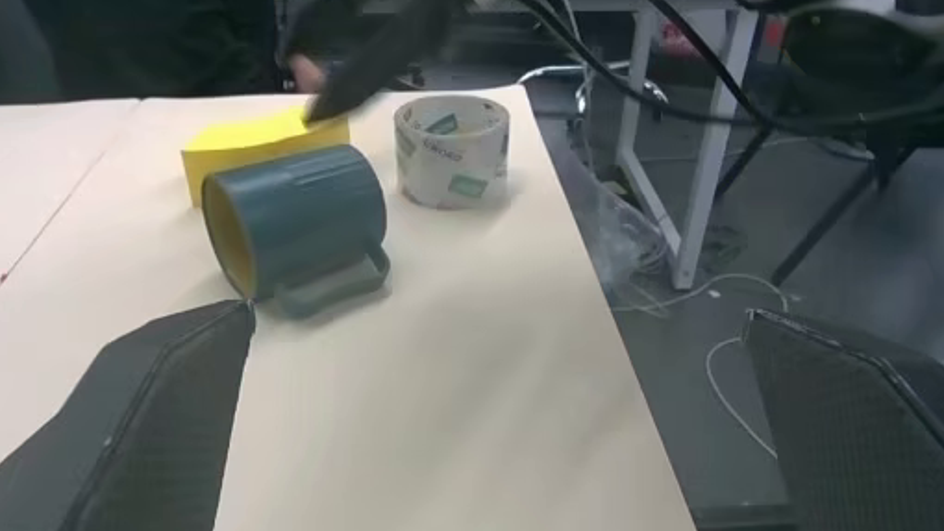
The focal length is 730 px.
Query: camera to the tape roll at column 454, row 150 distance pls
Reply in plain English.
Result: The depth of the tape roll at column 454, row 150 is 55.2 centimetres.
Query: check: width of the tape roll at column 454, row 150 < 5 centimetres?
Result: no
